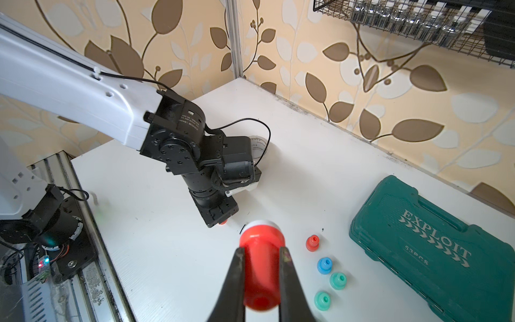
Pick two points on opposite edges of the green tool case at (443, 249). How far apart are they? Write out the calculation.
True size ≈ 17.2 cm
Endpoints: (418, 293), (461, 221)
Size in pixels = √((461 − 418)² + (293 − 221)²) = 84 px
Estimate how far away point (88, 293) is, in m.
0.352
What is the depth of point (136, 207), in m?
0.465
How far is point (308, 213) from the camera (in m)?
0.449
